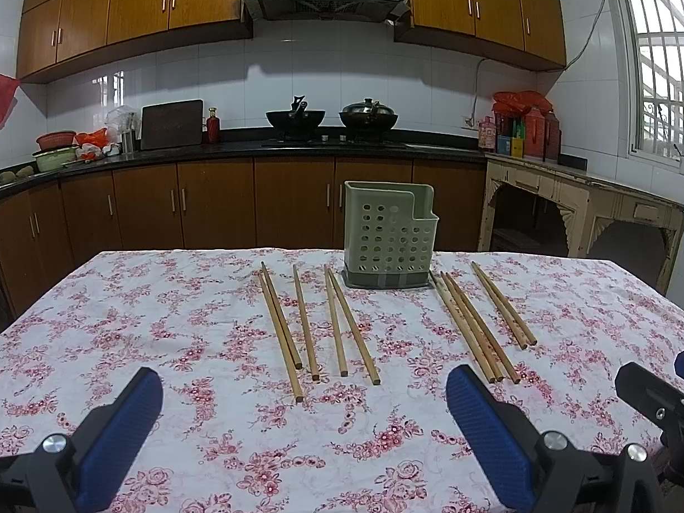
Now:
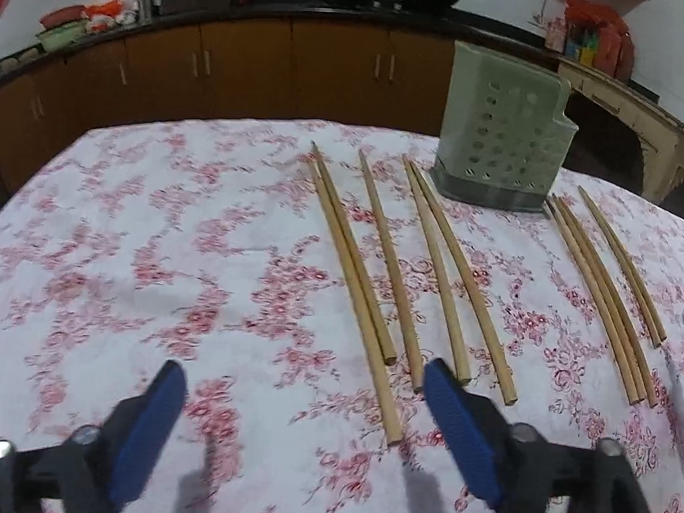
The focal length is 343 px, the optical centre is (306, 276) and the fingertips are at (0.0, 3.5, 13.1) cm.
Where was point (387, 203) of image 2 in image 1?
[307, 295]
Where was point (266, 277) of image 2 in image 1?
[231, 335]
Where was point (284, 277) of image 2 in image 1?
[241, 335]
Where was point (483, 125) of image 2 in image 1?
[364, 234]
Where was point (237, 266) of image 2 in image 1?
[214, 330]
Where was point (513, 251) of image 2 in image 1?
[393, 311]
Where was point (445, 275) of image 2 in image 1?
[338, 328]
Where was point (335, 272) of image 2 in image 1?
[270, 331]
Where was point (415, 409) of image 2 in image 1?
[313, 387]
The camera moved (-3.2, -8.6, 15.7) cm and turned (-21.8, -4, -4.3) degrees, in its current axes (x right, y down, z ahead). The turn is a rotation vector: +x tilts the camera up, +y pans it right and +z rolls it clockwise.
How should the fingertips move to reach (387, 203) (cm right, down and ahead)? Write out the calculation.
Same point in image 1: (307, 295)
Lens distortion: too large to triangulate
Estimated depth ≈ 29.2 cm
Right of the camera ≈ 7.1 cm
Down from the camera ≈ -6.4 cm
From the fingertips = (right, down, depth) − fingertips = (7.1, -6.4, 29.2) − (0.0, 3.5, 13.1) = (7.1, -9.9, 16.1) cm
Is that point where the fingertips would close? no
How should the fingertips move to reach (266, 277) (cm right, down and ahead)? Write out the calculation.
Same point in image 1: (231, 335)
Lens distortion: small
Without the rotation = (231, 335) rotated by (21.8, 4, 4.3) degrees = (256, 198)
Shift in y = 198 − 277 = -79 px
Pixels from centre = 198 − 276 = -78 px
Depth = (focal length × move down − pixels from centre × move ahead) / shift = (343 × (-8.6) − (-78) × 15.7) / (-79) = (-2949.8 − (-1224.6)) / (-79) = -1725.2 / (-79) = 21.8 cm
Right of the camera = (x − centre x) × depth / focal length = (266 − 306) × 21.8 / 343 = -2.5 cm
Down from the camera = (y − centre y) × depth / focal length = (277 − 276) × 21.8 / 343 = 0.1 cm
From the fingertips = (right, down, depth) − fingertips = (-2.5, 0.1, 21.8) − (0.0, 3.5, 13.1) = (-2.5, -3.4, 8.7) cm
Is that point where the fingertips would close? no
